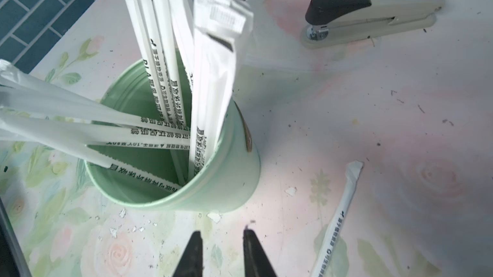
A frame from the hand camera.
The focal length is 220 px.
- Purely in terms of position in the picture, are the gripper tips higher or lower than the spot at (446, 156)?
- Lower
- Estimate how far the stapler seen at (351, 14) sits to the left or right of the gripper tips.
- 158 millimeters to the right
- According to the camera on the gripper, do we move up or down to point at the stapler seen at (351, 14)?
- Up
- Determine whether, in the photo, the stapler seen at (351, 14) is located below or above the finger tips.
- Above
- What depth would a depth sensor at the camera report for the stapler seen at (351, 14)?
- About 261 millimeters
